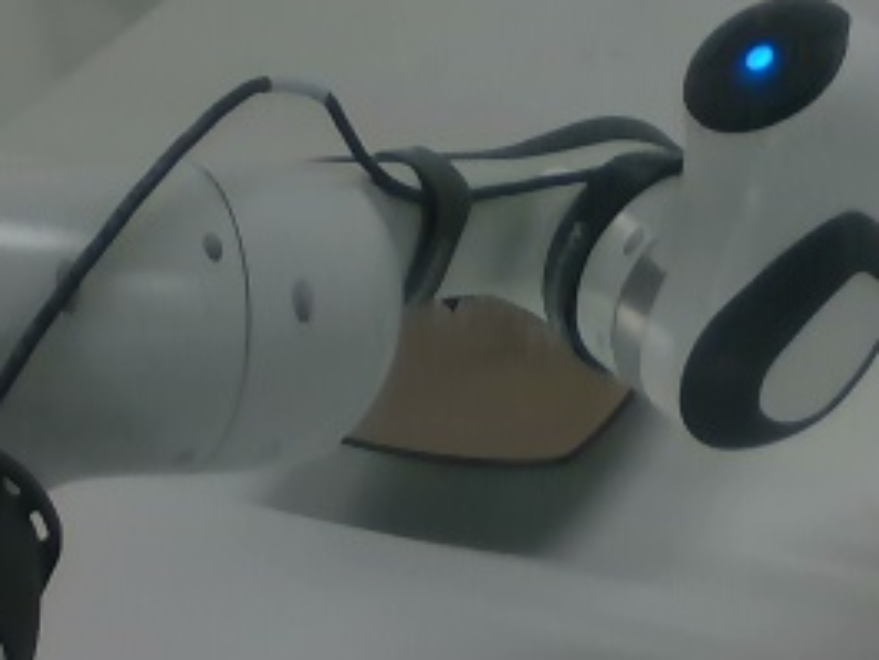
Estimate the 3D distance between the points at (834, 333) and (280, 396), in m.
0.25
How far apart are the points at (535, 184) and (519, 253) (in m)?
0.03
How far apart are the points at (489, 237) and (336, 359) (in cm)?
19.6
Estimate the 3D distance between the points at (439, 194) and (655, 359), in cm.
11.0
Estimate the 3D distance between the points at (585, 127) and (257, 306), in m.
0.28
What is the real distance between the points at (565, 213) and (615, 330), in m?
0.06
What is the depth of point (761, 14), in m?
0.80
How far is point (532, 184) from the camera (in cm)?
85.9
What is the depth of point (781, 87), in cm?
77.0
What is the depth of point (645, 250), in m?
0.82
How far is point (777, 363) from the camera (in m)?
0.79
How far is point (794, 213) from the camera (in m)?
0.78
